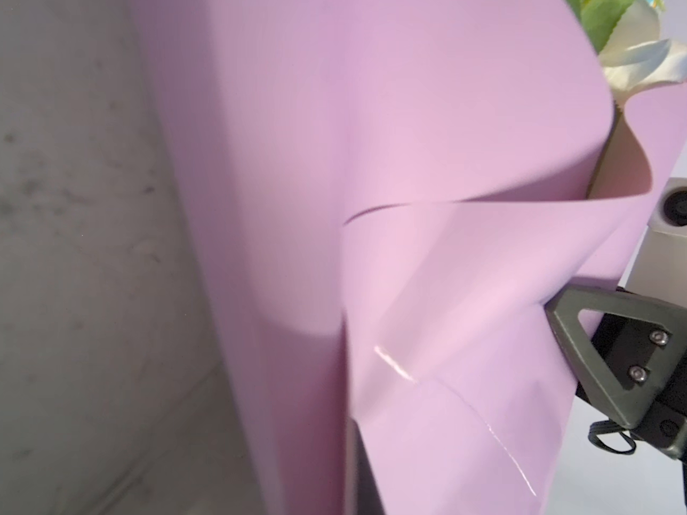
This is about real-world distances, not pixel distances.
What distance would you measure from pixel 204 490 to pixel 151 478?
1.7 centimetres

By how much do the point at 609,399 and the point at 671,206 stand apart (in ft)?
0.376

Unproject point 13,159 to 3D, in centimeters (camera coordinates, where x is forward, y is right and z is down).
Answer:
(5.1, -4.9, -1.4)

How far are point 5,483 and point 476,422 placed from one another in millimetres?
151

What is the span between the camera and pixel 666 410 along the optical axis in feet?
0.625

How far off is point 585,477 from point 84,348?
2.775 ft

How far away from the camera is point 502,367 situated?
6.57 inches

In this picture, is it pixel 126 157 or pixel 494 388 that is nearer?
pixel 126 157

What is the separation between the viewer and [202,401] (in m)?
0.087

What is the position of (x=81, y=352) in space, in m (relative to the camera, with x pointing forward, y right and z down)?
(0.064, -0.047, 0.016)

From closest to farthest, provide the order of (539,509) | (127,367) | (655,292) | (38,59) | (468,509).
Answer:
1. (38,59)
2. (127,367)
3. (468,509)
4. (539,509)
5. (655,292)

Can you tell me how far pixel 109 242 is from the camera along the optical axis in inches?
2.50

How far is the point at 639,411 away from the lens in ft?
0.633

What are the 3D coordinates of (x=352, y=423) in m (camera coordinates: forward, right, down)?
(0.093, 0.002, 0.039)

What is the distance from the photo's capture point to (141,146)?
0.207ft

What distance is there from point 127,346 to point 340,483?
0.051 meters

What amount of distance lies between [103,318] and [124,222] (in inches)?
0.67

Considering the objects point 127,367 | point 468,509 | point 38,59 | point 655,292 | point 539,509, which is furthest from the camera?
point 655,292

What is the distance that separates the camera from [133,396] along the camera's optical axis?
0.242 feet

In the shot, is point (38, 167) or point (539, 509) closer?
point (38, 167)

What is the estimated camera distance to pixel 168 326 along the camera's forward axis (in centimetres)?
7.6

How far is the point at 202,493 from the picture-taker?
9.3cm

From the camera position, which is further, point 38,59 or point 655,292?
point 655,292
